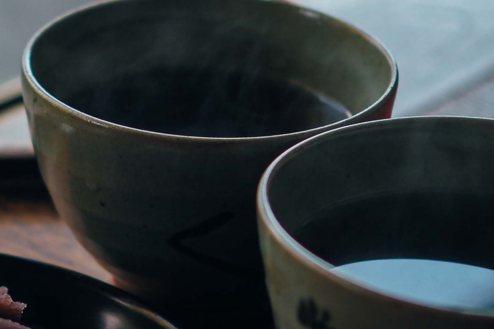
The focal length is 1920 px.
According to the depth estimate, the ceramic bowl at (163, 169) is 19.2 in from the camera.
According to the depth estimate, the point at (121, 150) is 19.3 in from the camera.
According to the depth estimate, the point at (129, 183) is 19.5 in from the camera.
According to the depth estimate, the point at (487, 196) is 19.2 in from the camera.
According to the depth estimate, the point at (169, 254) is 19.8 in from the camera.
